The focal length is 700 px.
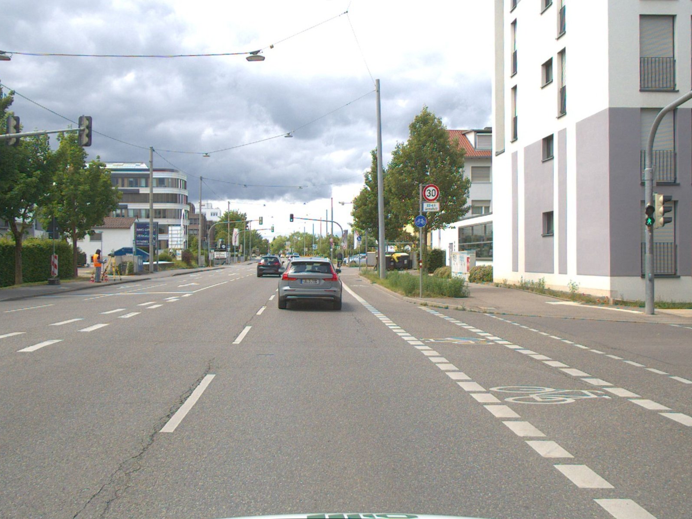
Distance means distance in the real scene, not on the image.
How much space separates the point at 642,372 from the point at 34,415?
7.52 meters

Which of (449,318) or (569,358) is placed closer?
(569,358)

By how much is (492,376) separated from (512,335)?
5000mm

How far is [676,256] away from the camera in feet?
75.5

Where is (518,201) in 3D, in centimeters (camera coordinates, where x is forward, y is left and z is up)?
(3176, -779, 249)

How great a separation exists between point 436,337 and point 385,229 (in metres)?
35.4

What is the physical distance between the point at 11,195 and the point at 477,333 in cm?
2719

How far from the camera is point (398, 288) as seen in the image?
2894cm

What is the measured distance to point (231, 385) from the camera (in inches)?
322

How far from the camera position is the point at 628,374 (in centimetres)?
931

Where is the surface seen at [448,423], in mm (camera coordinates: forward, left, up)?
(6472, -946, -1439)

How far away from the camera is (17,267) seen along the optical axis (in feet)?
118

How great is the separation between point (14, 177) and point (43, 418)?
26196mm

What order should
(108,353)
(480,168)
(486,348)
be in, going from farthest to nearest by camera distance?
(480,168)
(486,348)
(108,353)

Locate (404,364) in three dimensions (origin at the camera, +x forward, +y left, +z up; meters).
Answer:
(9.95, -0.82, -1.42)

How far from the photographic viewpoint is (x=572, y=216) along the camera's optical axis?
2571 centimetres

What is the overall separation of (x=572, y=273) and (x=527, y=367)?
1710cm

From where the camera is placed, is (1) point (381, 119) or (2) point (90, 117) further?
(1) point (381, 119)

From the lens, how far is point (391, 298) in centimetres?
2586

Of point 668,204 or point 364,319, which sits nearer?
point 364,319

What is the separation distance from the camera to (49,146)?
35.9m

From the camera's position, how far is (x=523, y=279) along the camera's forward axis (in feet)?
102

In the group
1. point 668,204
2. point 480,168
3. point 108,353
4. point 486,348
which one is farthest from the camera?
point 480,168
